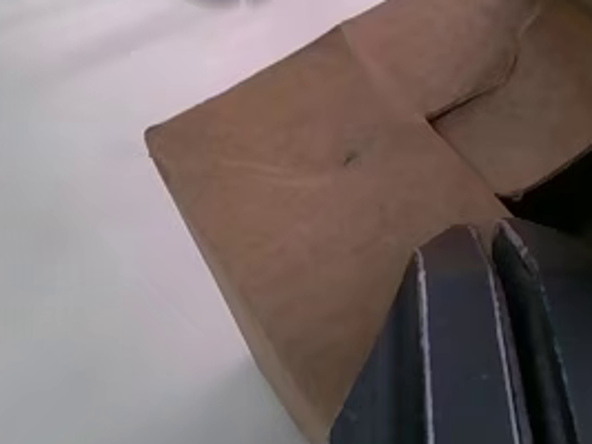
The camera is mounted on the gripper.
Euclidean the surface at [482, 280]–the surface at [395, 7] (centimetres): 7.2
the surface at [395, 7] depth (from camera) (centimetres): 13.6
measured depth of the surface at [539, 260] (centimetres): 7.8
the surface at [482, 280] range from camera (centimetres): 7.5
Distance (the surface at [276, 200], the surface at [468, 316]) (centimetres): 5.0
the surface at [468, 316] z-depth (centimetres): 7.0
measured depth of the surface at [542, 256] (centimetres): 7.9
